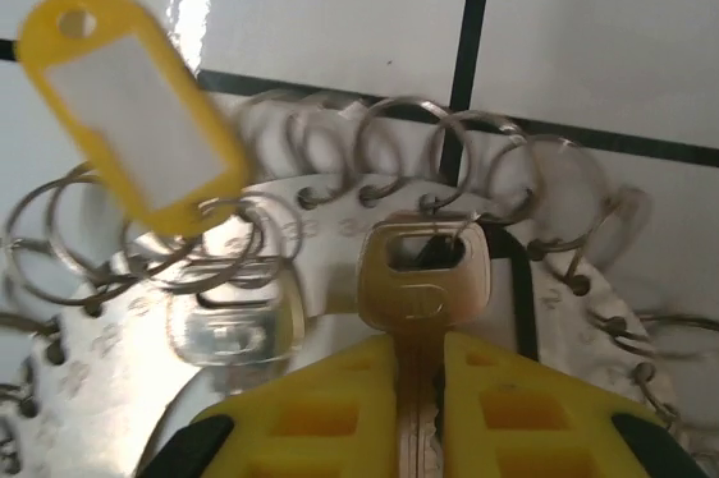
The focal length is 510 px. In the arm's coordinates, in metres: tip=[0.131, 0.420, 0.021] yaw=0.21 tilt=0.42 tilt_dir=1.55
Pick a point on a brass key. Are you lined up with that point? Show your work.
Brass key: pixel (416, 293)
Where the gripper would land: (415, 345)
Offset right in the picture ≈ 0.000 m
Offset up in the picture ≈ 0.013 m
Picture right, in the arm's axes = (cos(yaw), sin(yaw)) = (cos(0.21), sin(0.21)) = (0.978, 0.208)
Picture up, in the arm's axes = (-sin(yaw), cos(yaw)) = (-0.208, 0.978)
Move = offset right * picture right + offset up * picture up = 0.000 * (0.978, 0.208) + 0.013 * (-0.208, 0.978) = (-0.003, 0.013) m
New position = tip + move = (0.131, 0.420) + (-0.003, 0.013) = (0.128, 0.433) m
Distance to move = sqrt((-0.003)^2 + 0.013^2) = 0.013 m
Lined up (within 0.02 m)? 0.013 < 0.02, so yes
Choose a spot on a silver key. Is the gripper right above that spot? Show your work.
Silver key: pixel (232, 326)
Where the gripper would land: (415, 345)
Offset right in the picture ≈ -0.036 m
Offset up in the picture ≈ 0.006 m
Picture right, in the arm's axes = (cos(yaw), sin(yaw)) = (cos(0.21), sin(0.21)) = (0.978, 0.208)
Picture up, in the arm's axes = (-sin(yaw), cos(yaw)) = (-0.208, 0.978)
Move = offset right * picture right + offset up * picture up = -0.036 * (0.978, 0.208) + 0.006 * (-0.208, 0.978) = (-0.036, -0.002) m
New position = tip + move = (0.131, 0.420) + (-0.036, -0.002) = (0.095, 0.418) m
Distance to move = sqrt((-0.036)^2 + (-0.002)^2) = 0.036 m
Lined up (within 0.02 m)? 0.036 >= 0.02, so no
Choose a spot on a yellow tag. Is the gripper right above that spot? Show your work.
Yellow tag: pixel (134, 109)
Where the gripper would land: (415, 345)
Offset right in the picture ≈ -0.051 m
Offset up in the picture ≈ 0.049 m
Picture right, in the arm's axes = (cos(yaw), sin(yaw)) = (cos(0.21), sin(0.21)) = (0.978, 0.208)
Picture up, in the arm's axes = (-sin(yaw), cos(yaw)) = (-0.208, 0.978)
Move = offset right * picture right + offset up * picture up = -0.051 * (0.978, 0.208) + 0.049 * (-0.208, 0.978) = (-0.060, 0.037) m
New position = tip + move = (0.131, 0.420) + (-0.060, 0.037) = (0.071, 0.457) m
Distance to move = sqrt((-0.060)^2 + 0.037^2) = 0.070 m
Lined up (within 0.02 m)? 0.070 >= 0.02, so no
